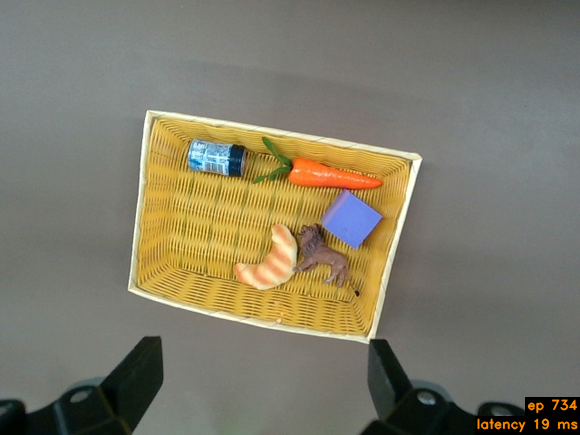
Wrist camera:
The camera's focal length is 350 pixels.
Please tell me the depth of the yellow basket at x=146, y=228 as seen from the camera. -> About 21.2 inches from the camera.
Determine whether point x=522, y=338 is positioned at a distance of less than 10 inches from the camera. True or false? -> false
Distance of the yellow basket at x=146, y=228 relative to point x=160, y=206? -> approx 1.6 inches
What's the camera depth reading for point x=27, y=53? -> Roughly 21.9 inches from the viewpoint.
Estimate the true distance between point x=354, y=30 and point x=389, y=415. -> Roughly 21.5 inches.
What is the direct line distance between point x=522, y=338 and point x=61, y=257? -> Just about 31.8 inches.
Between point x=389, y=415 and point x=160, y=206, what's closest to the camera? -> Closer: point x=389, y=415
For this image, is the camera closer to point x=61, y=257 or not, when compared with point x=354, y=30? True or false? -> false
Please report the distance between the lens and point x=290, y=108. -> Estimated at 21.5 inches.
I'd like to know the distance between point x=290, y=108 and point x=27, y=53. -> Around 16.9 inches.
